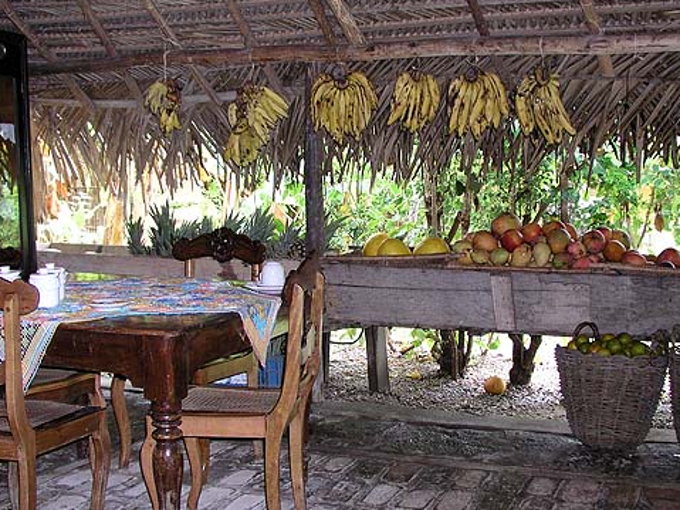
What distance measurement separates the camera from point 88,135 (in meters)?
6.89

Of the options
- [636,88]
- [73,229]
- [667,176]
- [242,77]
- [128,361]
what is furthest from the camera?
[73,229]

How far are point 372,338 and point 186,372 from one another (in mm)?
3131

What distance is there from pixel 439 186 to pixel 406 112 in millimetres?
1655

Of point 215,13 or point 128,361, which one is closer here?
point 128,361

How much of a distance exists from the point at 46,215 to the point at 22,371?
691cm

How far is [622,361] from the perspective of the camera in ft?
14.8

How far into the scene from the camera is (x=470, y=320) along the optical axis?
5056 millimetres

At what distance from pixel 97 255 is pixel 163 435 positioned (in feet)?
10.9

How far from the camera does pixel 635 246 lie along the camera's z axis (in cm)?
785

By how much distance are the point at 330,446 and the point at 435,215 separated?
7.38ft

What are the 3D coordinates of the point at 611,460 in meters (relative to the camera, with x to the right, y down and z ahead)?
(1.35, 1.02, 4.53)

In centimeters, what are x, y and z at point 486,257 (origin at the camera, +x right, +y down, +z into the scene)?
(80, 2, 501)

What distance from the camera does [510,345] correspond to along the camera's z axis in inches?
314

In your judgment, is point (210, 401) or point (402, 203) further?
point (402, 203)

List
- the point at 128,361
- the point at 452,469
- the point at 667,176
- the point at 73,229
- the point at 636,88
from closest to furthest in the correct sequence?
the point at 128,361 → the point at 452,469 → the point at 636,88 → the point at 667,176 → the point at 73,229

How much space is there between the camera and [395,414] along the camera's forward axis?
17.6 ft

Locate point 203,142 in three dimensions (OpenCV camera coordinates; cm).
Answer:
(-94, -78, 649)

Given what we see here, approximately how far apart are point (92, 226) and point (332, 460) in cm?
699

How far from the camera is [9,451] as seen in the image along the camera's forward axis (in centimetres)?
318

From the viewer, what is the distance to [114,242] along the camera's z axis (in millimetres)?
9928

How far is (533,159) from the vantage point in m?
5.64
